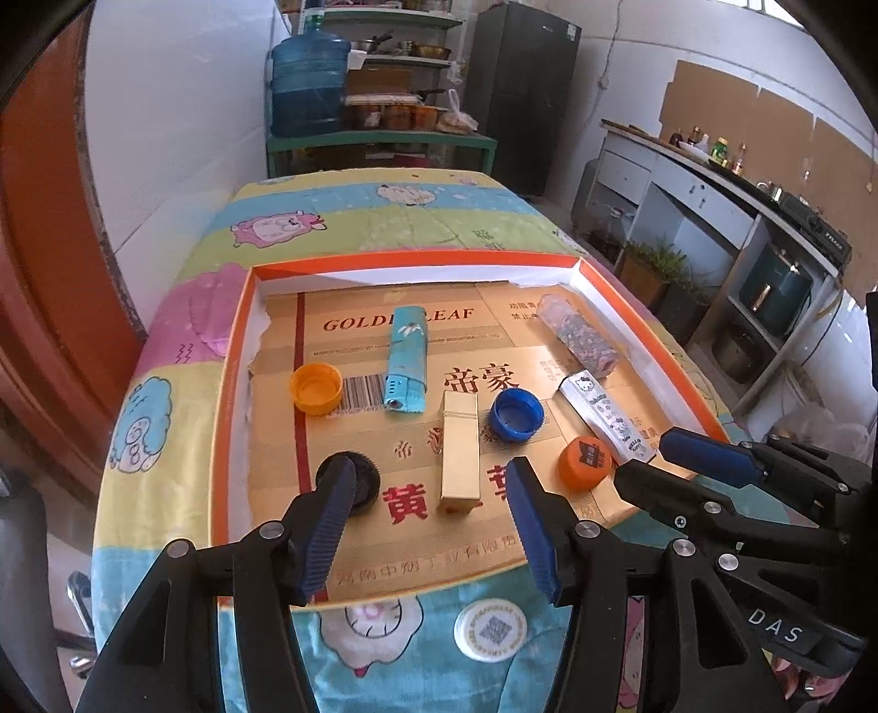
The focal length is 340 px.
[request] When pixel columns are numbered from the left, which object has the smaller column index, the black cap at (365, 480) or the Hello Kitty lighter at (608, 416)? Format: JSON
[reply] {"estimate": "the black cap"}
[request] If the black cap at (365, 480) slides right in the image, does the sideways gap between it and the floral lighter at (577, 334) get smaller? Format: JSON
[reply] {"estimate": "yes"}
[request] Which edge should a side-to-side scan start from, right or left, if the gold lighter at (460, 453) is meant to come ahead of the Hello Kitty lighter at (608, 416)? Format: JSON
[reply] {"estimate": "left"}
[request] Seen from the reverse side of a transparent slide of this photo, which side of the printed orange cap at (585, 462) is the teal lighter at (407, 359) on: left or right? Format: JSON
[reply] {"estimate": "right"}
[request] From the camera, which is not to the left of the other, the teal lighter at (407, 359) or the floral lighter at (577, 334)? Format: JSON
[reply] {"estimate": "the floral lighter"}
